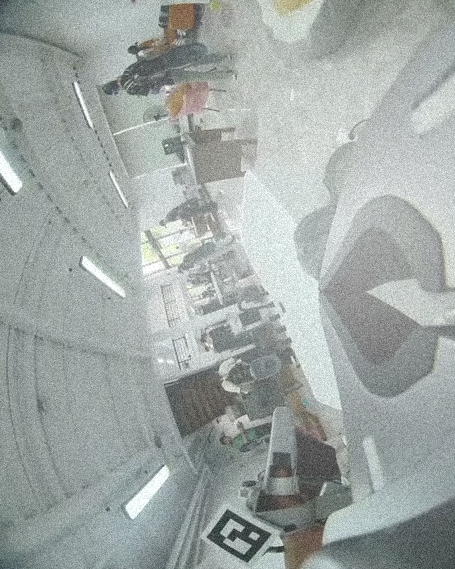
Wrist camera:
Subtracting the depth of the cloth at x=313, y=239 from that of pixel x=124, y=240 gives 3.84m.
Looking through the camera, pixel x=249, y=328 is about 3.06m away.
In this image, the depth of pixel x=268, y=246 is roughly 1.37m.
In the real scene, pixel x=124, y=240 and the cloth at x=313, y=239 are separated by 5.18m, point to point.
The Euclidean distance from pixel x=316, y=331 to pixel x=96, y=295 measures 3.25m.
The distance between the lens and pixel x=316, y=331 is 1.04m.
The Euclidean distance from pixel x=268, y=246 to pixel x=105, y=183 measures 4.72m.
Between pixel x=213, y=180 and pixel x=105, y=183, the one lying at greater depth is pixel x=105, y=183.
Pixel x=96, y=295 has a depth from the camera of 2.48m.
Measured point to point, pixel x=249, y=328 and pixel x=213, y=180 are 2.51m apart.
